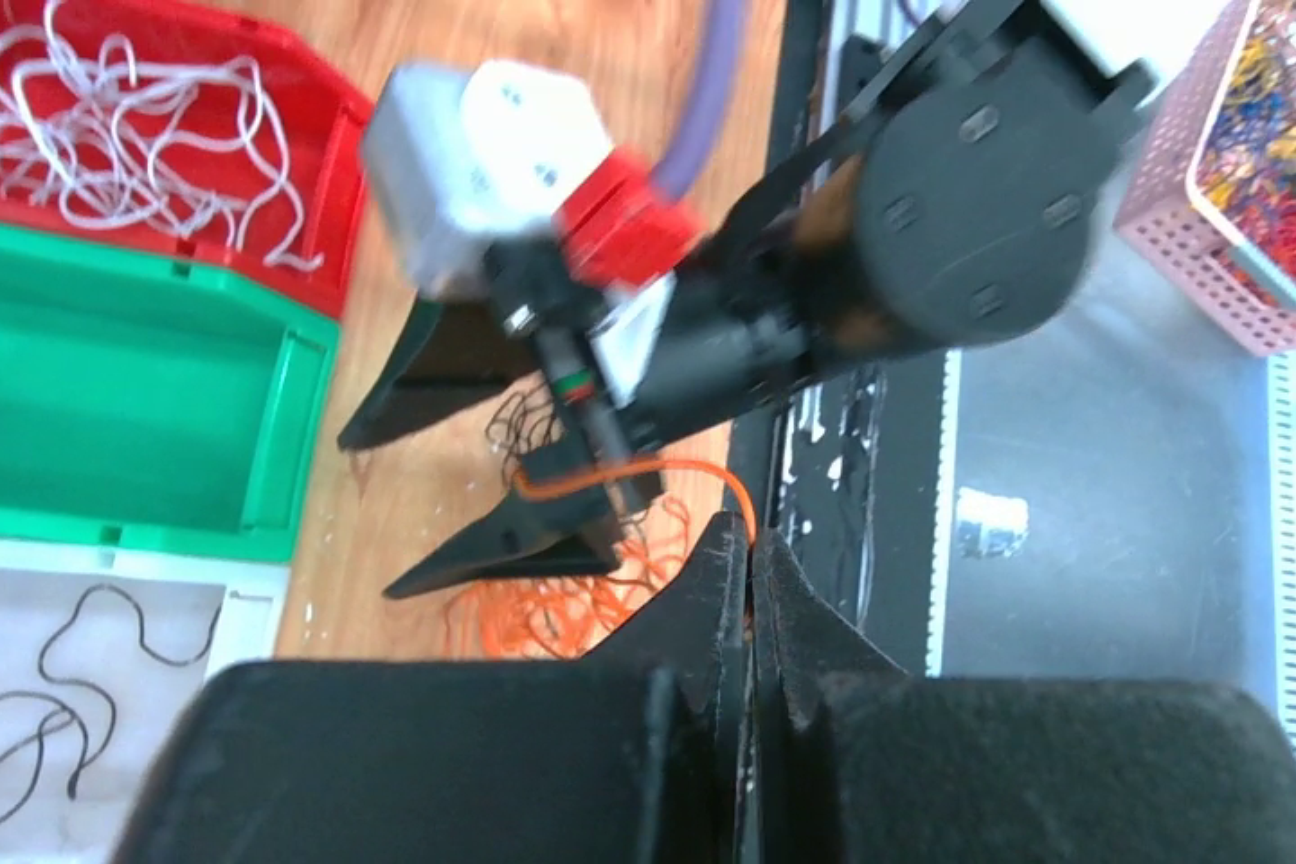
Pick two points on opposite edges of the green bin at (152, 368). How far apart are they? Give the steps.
True size ≈ 12.0 cm
Edges: (130, 547), (159, 257)
Apparent size = √((159 − 130)² + (547 − 257)²) = 291 px
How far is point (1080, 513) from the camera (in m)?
0.59
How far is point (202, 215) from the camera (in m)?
0.39
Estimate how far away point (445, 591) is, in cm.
41.5
